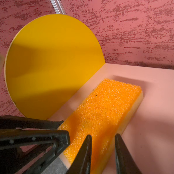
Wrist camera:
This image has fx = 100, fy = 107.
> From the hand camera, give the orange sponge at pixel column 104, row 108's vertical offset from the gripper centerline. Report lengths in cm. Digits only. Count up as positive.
+0.3
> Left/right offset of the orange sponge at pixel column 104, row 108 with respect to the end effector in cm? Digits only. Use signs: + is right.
+0.5
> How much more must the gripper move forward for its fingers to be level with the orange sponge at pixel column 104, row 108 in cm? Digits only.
4.0
